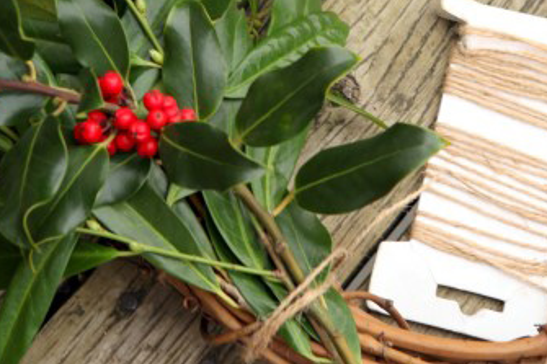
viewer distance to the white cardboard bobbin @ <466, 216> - 96 cm.
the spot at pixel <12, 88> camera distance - 81 cm.
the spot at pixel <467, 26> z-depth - 97 cm.
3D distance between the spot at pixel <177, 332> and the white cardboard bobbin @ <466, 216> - 14 cm.
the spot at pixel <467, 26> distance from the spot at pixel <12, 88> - 25 cm.
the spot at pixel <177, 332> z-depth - 95 cm.
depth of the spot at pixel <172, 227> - 87 cm.
